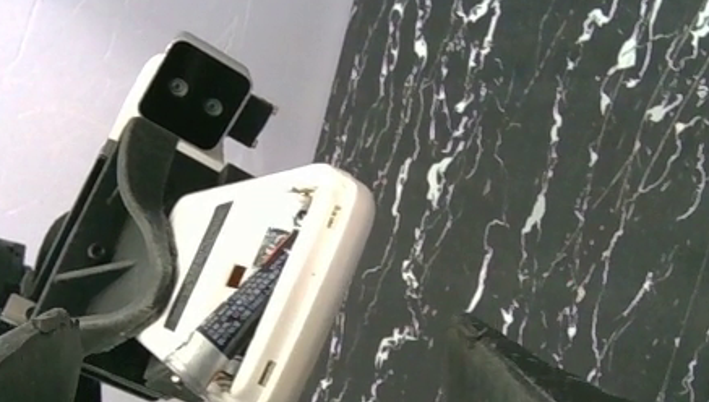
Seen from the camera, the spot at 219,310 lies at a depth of 145 millimetres.
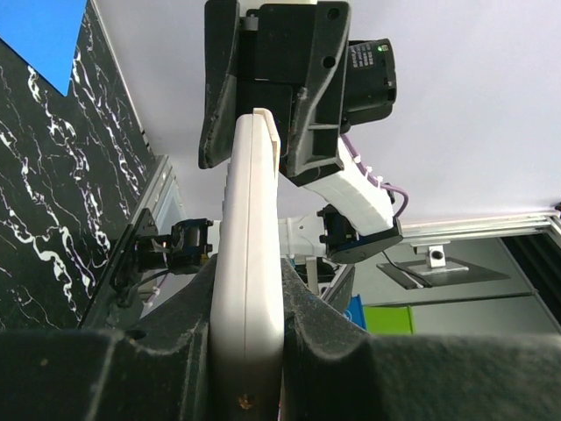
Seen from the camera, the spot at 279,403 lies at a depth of 84 millimetres.
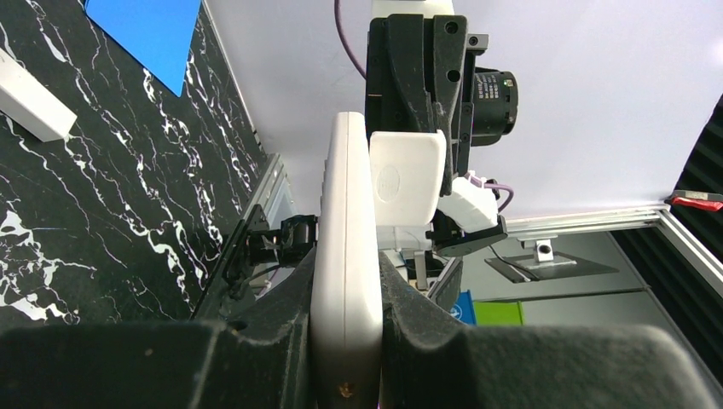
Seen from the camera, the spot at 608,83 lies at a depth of 722 millimetres.
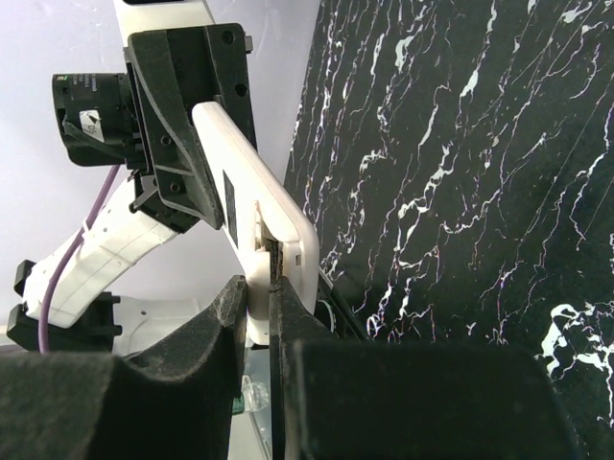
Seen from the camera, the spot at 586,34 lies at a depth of 328 millimetres.
